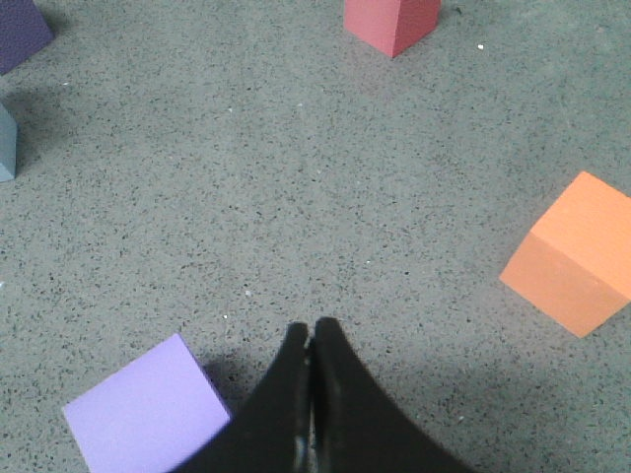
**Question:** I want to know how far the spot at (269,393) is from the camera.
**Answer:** The spot at (269,393) sits about 8.2 cm away.

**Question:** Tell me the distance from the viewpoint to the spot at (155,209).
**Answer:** Roughly 35.7 cm.

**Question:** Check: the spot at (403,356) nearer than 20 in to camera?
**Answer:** Yes.

